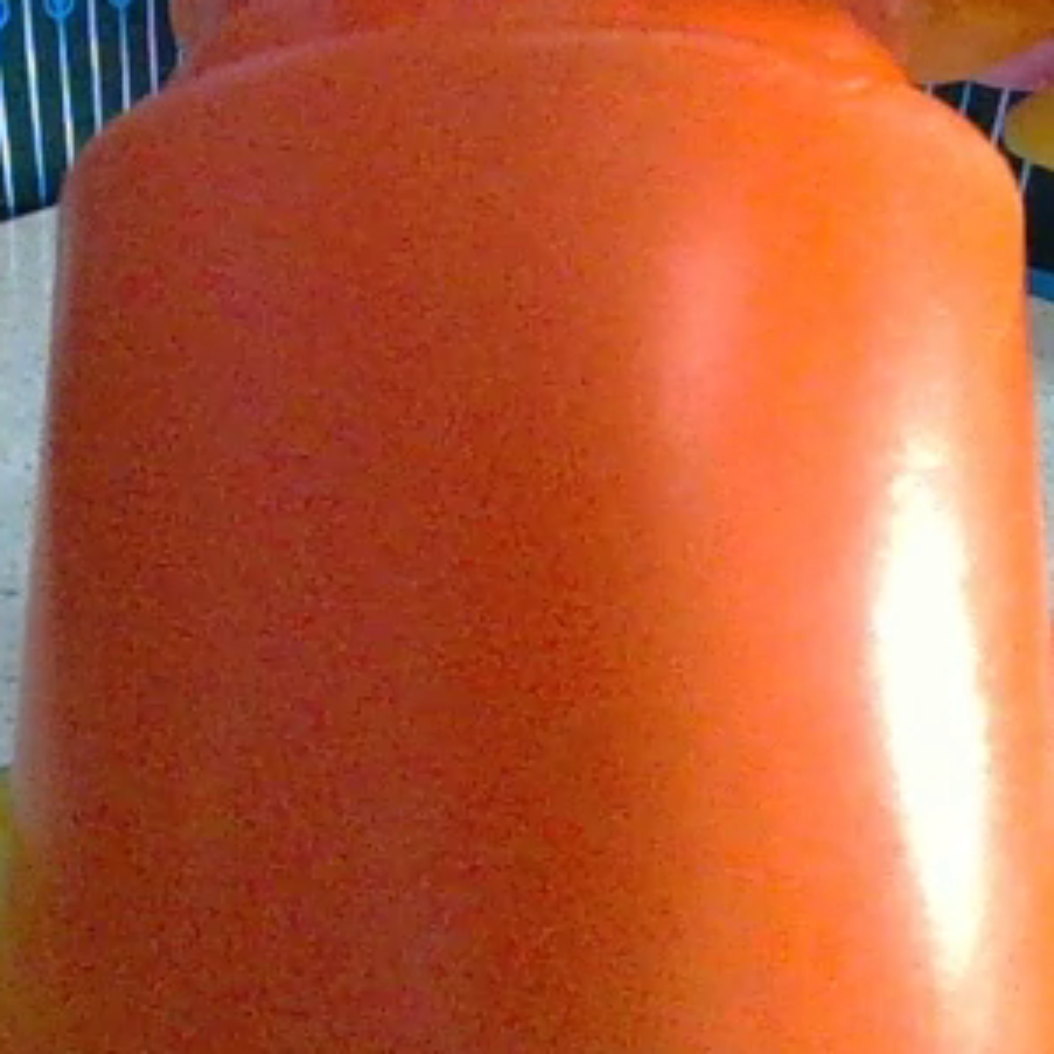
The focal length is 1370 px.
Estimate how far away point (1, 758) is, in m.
0.318
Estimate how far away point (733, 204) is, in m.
0.054
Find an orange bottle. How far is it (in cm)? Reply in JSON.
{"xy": [537, 548], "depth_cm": 5.1}
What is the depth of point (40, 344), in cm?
50.5
